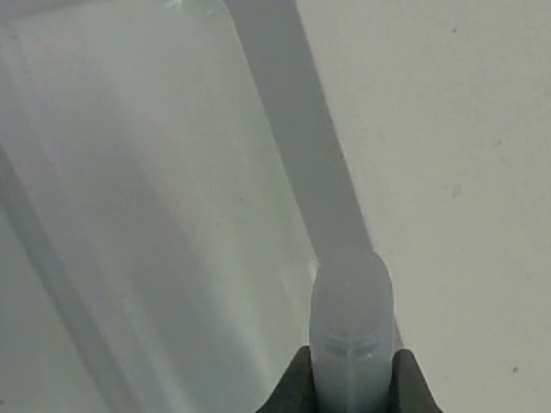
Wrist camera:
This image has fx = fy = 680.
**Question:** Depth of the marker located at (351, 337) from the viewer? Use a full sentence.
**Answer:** Relative to the camera, the marker located at (351, 337) sits at a depth of 11.6 cm.

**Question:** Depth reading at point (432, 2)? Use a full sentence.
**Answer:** Along the camera's viewing axis, point (432, 2) is 25.7 cm out.

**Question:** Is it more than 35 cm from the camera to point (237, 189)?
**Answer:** No

